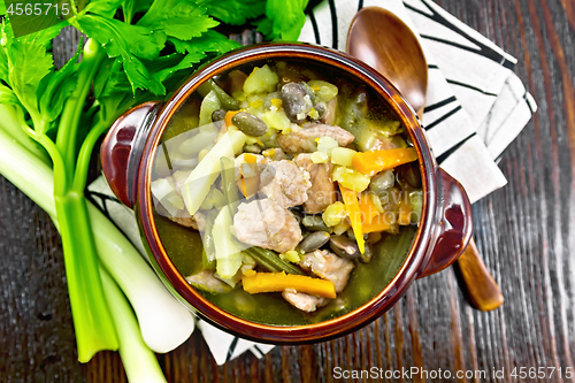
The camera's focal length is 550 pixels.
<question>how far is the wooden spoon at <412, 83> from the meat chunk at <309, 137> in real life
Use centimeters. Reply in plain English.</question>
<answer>That's roughly 10.8 cm.</answer>
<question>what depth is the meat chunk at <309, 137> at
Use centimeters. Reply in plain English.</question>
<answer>That's 28.1 cm.</answer>
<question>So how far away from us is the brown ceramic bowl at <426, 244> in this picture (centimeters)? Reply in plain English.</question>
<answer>I'd say 27.3 cm.</answer>
